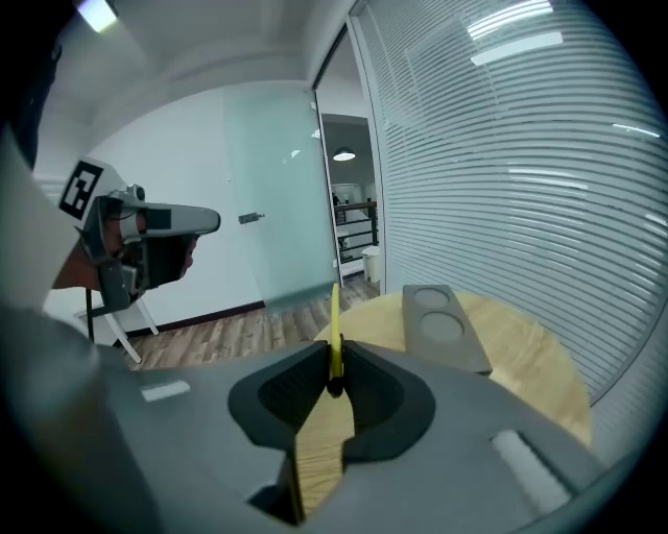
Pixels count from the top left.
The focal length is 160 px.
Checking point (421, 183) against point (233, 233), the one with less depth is point (421, 183).
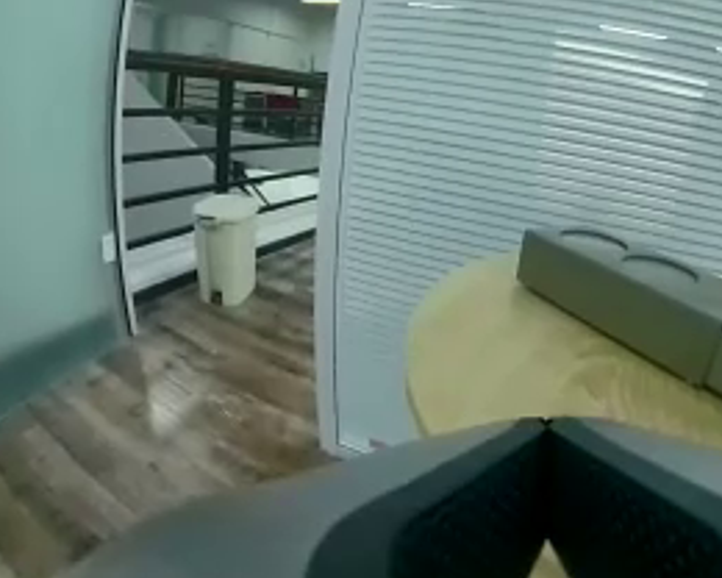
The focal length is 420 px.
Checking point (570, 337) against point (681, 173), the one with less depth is point (570, 337).
